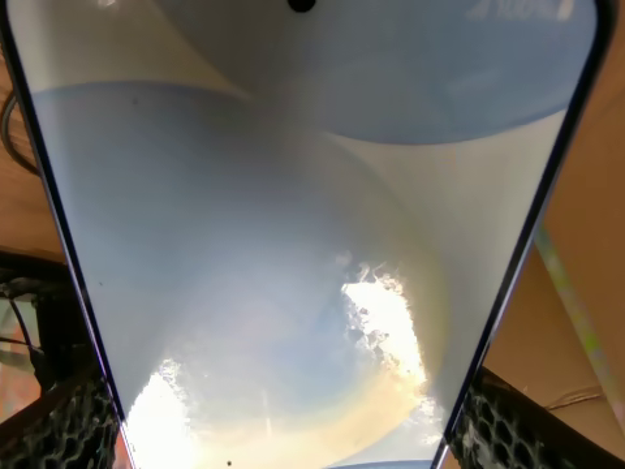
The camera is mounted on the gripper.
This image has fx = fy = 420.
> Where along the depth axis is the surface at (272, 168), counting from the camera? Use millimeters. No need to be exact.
63
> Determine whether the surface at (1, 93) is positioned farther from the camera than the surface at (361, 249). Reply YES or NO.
YES
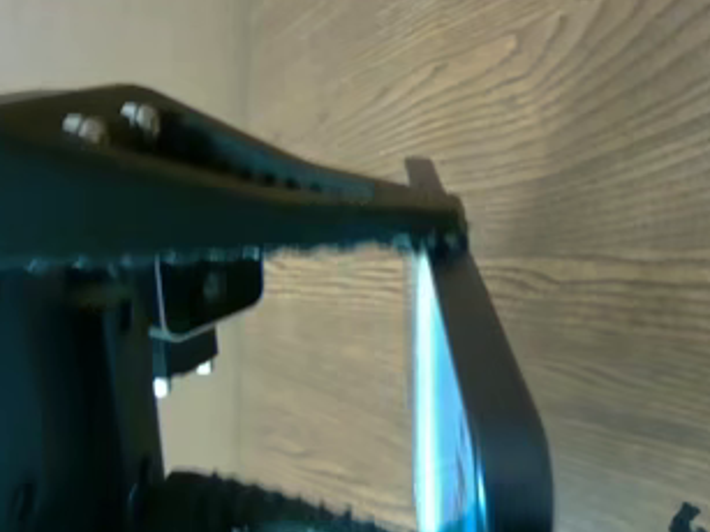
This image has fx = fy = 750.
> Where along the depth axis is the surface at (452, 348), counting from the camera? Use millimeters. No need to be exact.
91
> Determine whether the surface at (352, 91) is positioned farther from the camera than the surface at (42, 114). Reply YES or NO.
YES
